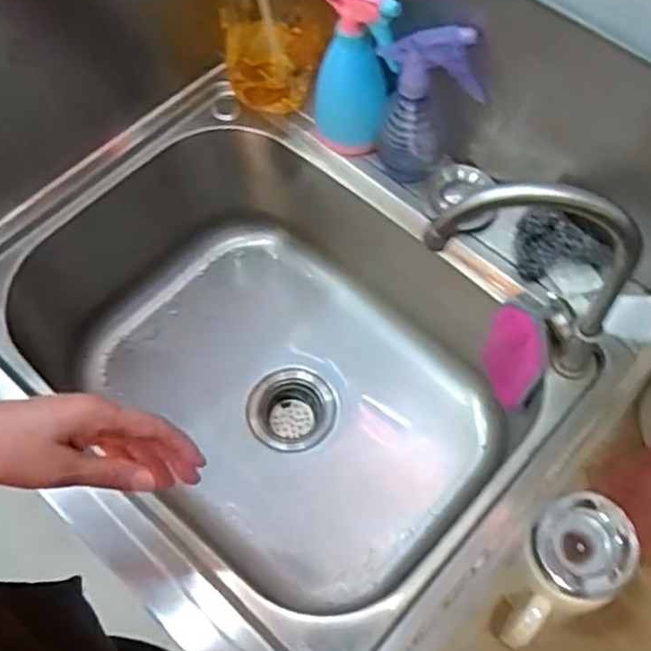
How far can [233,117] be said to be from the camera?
866 millimetres

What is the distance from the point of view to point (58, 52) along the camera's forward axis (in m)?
0.766

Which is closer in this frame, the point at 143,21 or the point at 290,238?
the point at 143,21

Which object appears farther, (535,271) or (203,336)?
(203,336)

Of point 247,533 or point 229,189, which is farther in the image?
point 229,189

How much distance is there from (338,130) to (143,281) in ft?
1.152

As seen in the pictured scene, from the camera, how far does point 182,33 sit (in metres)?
0.807

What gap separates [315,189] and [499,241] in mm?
297

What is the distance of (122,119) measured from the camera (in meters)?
0.861

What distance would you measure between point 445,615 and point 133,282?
0.614 m

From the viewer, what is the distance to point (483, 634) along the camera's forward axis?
1.983 ft

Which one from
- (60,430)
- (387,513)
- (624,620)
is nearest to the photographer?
(60,430)

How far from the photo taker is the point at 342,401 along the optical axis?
0.920 metres

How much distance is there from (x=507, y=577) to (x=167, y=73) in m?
0.657

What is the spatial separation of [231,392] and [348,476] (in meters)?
0.192

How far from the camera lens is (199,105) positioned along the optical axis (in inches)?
34.64

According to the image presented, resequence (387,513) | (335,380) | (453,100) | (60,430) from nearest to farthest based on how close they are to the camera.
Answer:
(60,430), (453,100), (387,513), (335,380)

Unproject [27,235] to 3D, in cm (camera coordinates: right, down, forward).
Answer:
(-31.9, -9.7, 78.9)

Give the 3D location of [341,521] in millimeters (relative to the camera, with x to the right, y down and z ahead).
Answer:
(20, 232, 843)

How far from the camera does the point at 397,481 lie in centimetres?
85.5

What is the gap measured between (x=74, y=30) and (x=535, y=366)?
58.9cm

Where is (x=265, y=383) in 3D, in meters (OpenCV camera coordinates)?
(-0.077, 0.076, 0.946)

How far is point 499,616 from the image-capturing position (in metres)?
0.610
